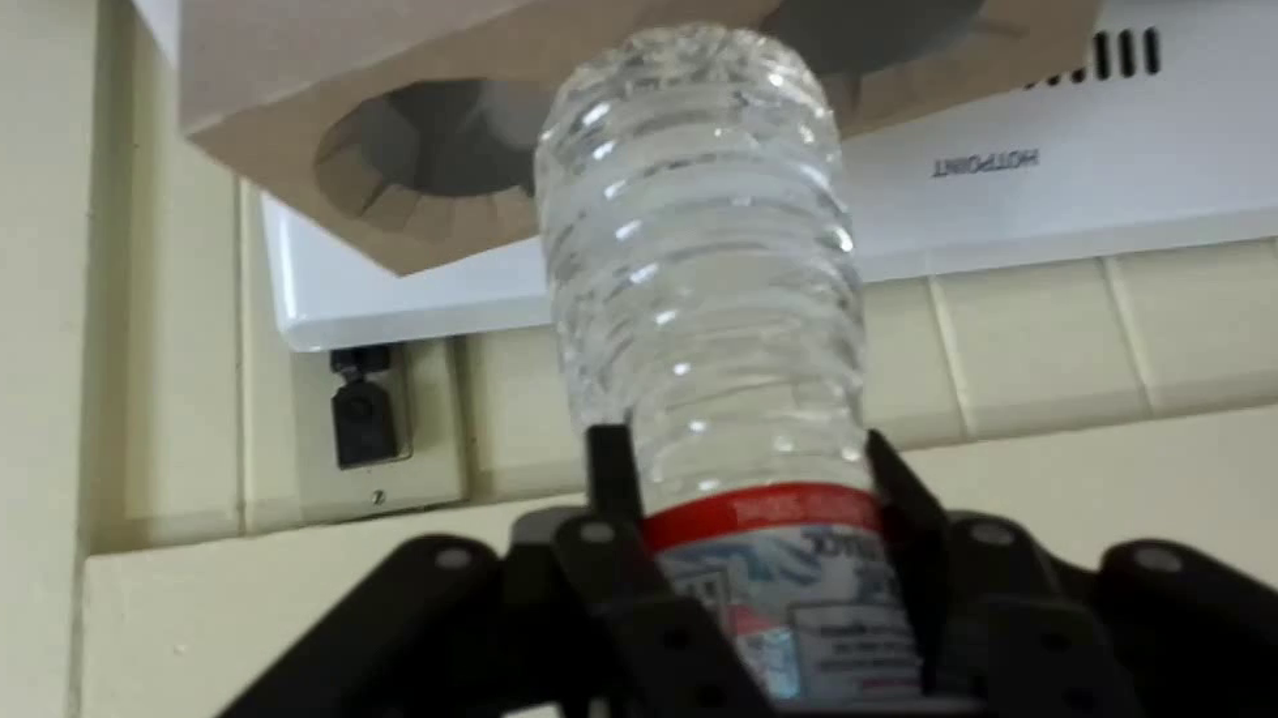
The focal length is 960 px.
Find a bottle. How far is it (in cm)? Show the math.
Location: (705, 266)
Edges: (569, 397), (863, 353)
Size in pixels = √((863 - 569)² + (397 - 353)²) = 297 px
Physical size ≈ 5.0 cm
Depth = focal length × physical size / size in pixels = 960 × 5.0 / 297 = 16.2 cm
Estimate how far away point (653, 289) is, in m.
0.157
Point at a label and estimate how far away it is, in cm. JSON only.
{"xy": [798, 593], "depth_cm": 12.7}
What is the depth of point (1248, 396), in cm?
43.1
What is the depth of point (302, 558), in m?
0.414
